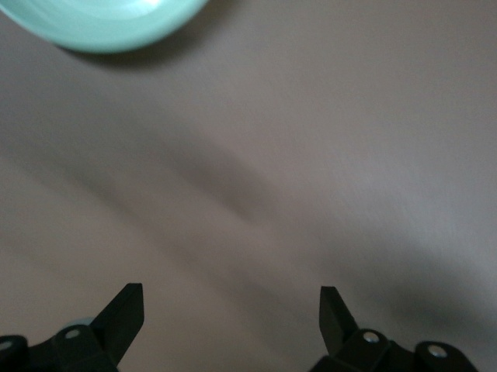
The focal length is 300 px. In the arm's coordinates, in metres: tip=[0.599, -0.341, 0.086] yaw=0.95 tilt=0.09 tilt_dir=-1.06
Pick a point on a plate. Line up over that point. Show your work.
Plate: pixel (94, 26)
Where the gripper would land: (242, 246)
Offset right in the image ≈ -0.101 m
Offset up in the image ≈ 0.170 m
Image right, in the arm's axes = (cos(yaw), sin(yaw)) = (cos(0.95), sin(0.95)) = (0.582, 0.813)
Image up, in the arm's axes = (-sin(yaw), cos(yaw)) = (-0.813, 0.582)
Move = offset right · image right + offset up · image up = -0.101 · (0.582, 0.813) + 0.170 · (-0.813, 0.582) = (-0.197, 0.017) m
Goal = tip + move = (0.599, -0.341) + (-0.197, 0.017) = (0.402, -0.324) m
Length of the move = √((-0.197)² + 0.017²) = 0.198 m
Lined up before moving (within 0.02 m)? 0.198 ≥ 0.02, so no
